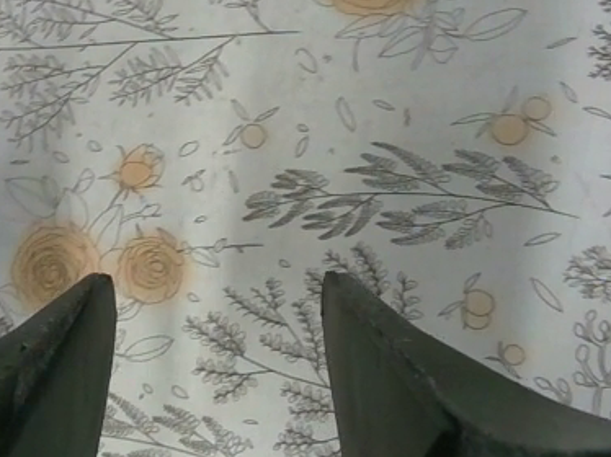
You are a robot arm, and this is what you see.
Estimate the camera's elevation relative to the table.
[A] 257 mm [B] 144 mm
[A]

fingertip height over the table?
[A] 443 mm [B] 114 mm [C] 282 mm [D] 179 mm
[B]

